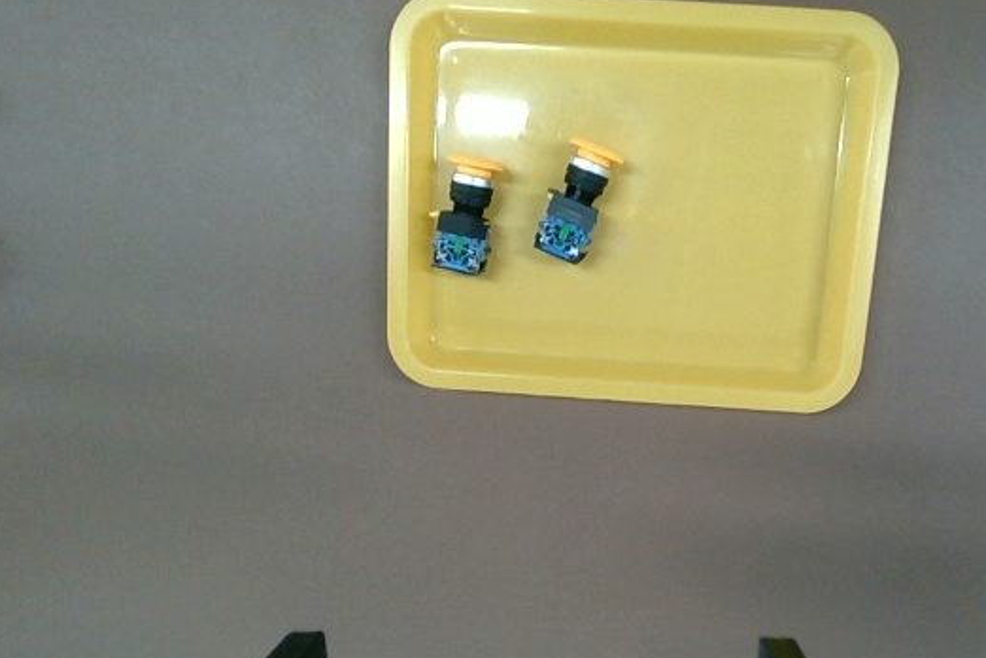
[request] Tell me the width of the yellow tray in the real world. Give it in cm. A rough figure will do. Leave out the unit.
[reply] 33
[request] What's the camera depth reading for the yellow tray? Give it in cm. A rough figure will do. Leave out the unit.
[reply] 53
